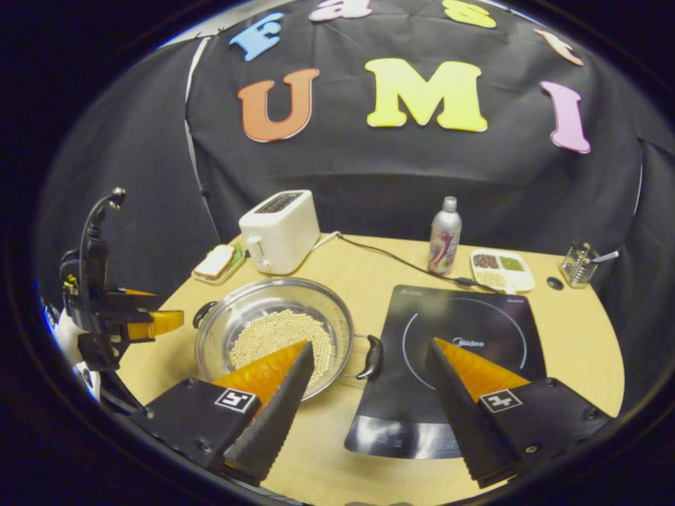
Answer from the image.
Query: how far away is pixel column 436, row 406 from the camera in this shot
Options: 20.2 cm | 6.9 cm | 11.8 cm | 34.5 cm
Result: 20.2 cm
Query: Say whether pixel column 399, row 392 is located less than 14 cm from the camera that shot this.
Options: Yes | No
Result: No
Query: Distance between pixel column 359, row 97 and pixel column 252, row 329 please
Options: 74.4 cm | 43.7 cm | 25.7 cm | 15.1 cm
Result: 74.4 cm
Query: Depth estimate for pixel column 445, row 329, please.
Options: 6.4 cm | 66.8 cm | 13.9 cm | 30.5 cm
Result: 30.5 cm
